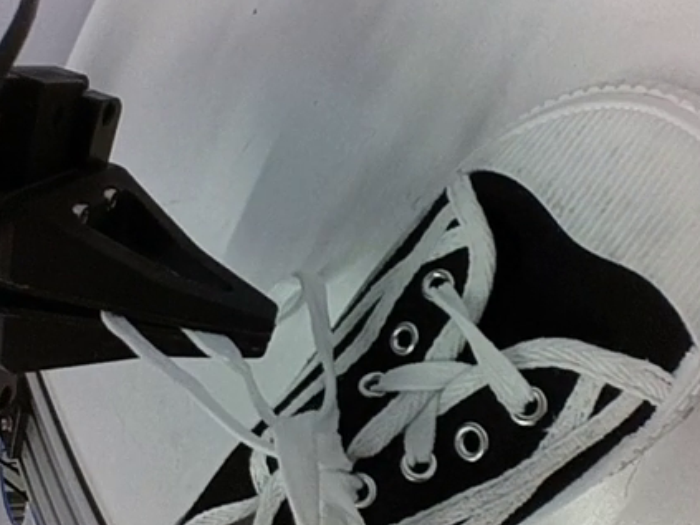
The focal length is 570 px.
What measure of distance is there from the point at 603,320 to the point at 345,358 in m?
0.07

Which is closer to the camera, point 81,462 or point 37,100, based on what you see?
point 37,100

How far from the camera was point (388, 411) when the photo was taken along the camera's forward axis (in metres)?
0.13

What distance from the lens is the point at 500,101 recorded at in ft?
0.62

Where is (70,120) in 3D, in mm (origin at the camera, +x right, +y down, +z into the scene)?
(-88, -45, 162)

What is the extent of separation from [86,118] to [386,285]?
4.24 inches

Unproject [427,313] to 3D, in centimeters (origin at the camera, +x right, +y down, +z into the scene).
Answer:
(1.9, 1.3, 13.9)

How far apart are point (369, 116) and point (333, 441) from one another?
14.2cm

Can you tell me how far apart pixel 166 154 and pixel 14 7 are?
0.34 m

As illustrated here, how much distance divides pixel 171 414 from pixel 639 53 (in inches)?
10.84

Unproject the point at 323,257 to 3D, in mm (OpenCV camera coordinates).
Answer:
(-11, -2, 233)

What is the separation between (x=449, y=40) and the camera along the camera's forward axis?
20.9cm

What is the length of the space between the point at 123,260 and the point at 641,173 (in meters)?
0.13

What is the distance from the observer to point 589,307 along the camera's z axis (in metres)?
0.12

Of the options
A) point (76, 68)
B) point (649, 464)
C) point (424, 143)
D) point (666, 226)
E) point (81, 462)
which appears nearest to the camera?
point (666, 226)

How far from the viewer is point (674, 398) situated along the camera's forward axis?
0.354 feet

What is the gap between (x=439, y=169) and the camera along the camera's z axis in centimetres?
20.2

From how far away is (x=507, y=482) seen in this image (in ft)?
0.37

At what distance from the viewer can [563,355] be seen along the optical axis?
0.374 ft

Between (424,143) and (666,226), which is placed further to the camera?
(424,143)

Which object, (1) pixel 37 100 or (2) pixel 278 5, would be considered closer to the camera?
(1) pixel 37 100

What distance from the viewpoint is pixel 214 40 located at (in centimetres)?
32.9

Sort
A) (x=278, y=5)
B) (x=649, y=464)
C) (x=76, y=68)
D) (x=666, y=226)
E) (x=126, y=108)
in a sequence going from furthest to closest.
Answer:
(x=76, y=68), (x=126, y=108), (x=278, y=5), (x=649, y=464), (x=666, y=226)
